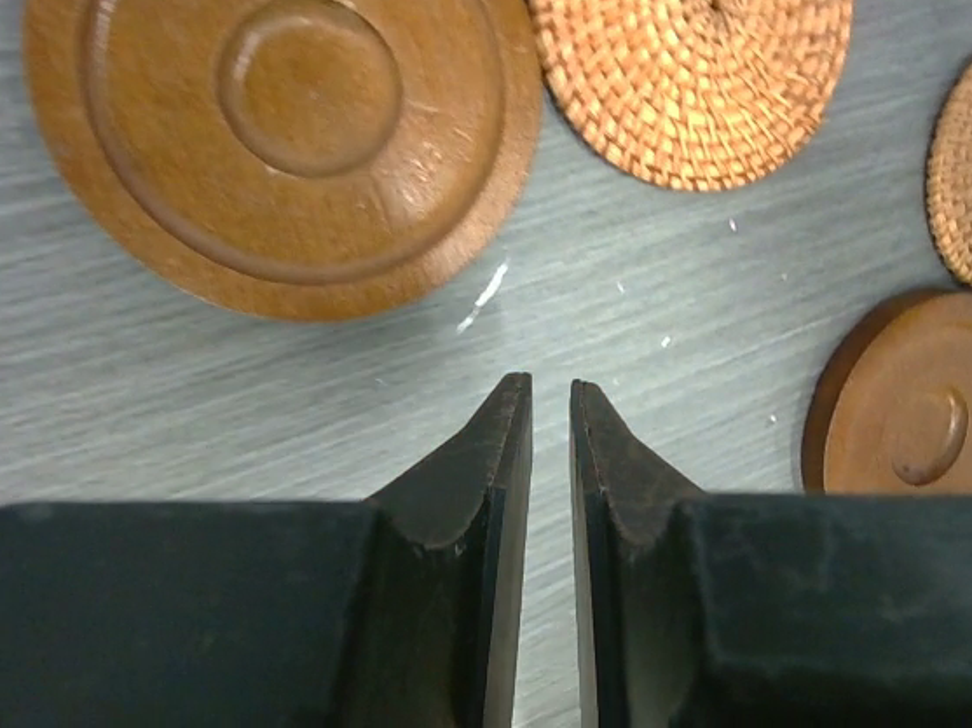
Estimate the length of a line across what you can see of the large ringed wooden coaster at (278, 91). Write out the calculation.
Physical size ≈ 10.8 cm
Opposite edges: (35, 104), (538, 104)
Apparent size = 538 - 35 = 503 px
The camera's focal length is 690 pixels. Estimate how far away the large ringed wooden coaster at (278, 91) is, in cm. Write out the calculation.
Depth = focal length × physical size / apparent size = 690 × 10.8 / 503 = 14.8 cm
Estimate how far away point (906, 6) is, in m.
0.224
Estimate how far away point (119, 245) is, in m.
0.146
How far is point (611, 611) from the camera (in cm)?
5.6
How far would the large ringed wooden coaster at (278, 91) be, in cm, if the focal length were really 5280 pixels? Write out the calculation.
Depth = focal length × physical size / apparent size = 5280 × 10.8 / 503 = 113.4 cm
